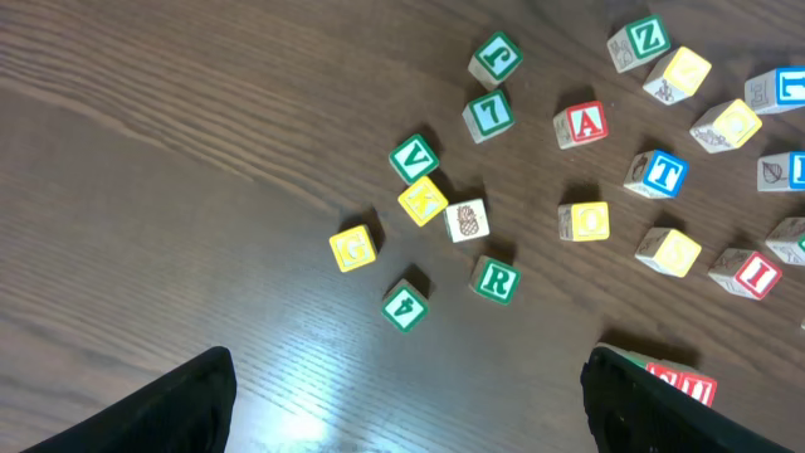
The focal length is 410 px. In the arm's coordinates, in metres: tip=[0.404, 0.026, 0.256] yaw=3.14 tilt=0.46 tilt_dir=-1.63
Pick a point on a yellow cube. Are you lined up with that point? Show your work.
Yellow cube: at (423, 201)
Spot straight below the gripper: (394, 266)
Offset right in the picture ~ 0.022 m
Offset up in the picture ~ 0.055 m
Picture right, in the arm's axes = (cos(yaw), sin(yaw)) = (cos(3.14), sin(3.14)) = (-1.000, 0.002)
Picture up, in the arm's axes = (-sin(yaw), cos(yaw)) = (-0.002, -1.000)
Move = offset right * picture right + offset up * picture up = 0.022 * (-1.000, 0.002) + 0.055 * (-0.002, -1.000) = (-0.022, -0.055) m
Target = tip + move = (0.404, 0.026) + (-0.022, -0.055) = (0.382, -0.029) m
Distance to move = sqrt((-0.022)**2 + (-0.055)**2) = 0.059 m
Lined up (within 0.02 m)? 0.059 >= 0.02, so no
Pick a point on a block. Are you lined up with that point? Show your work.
Block: at (731, 123)
Spot straight below the gripper: (394, 266)
Offset right in the picture ~ 0.271 m
Offset up in the picture ~ 0.120 m
Picture right, in the arm's axes = (cos(yaw), sin(yaw)) = (cos(3.14), sin(3.14)) = (-1.000, 0.002)
Picture up, in the arm's axes = (-sin(yaw), cos(yaw)) = (-0.002, -1.000)
Move = offset right * picture right + offset up * picture up = 0.271 * (-1.000, 0.002) + 0.120 * (-0.002, -1.000) = (-0.271, -0.119) m
Target = tip + move = (0.404, 0.026) + (-0.271, -0.119) = (0.133, -0.093) m
Distance to move = sqrt((-0.271)**2 + (-0.119)**2) = 0.296 m
Lined up (within 0.02 m)? 0.296 >= 0.02, so no
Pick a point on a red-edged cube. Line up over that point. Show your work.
Red-edged cube: at (580, 123)
Spot straight below the gripper: (394, 266)
Offset right in the picture ~ 0.148 m
Offset up in the picture ~ 0.118 m
Picture right, in the arm's axes = (cos(yaw), sin(yaw)) = (cos(3.14), sin(3.14)) = (-1.000, 0.002)
Picture up, in the arm's axes = (-sin(yaw), cos(yaw)) = (-0.002, -1.000)
Move = offset right * picture right + offset up * picture up = 0.148 * (-1.000, 0.002) + 0.118 * (-0.002, -1.000) = (-0.148, -0.118) m
Target = tip + move = (0.404, 0.026) + (-0.148, -0.118) = (0.256, -0.092) m
Distance to move = sqrt((-0.148)**2 + (-0.118)**2) = 0.189 m
Lined up before the move (within 0.02 m)? 0.189 >= 0.02, so no
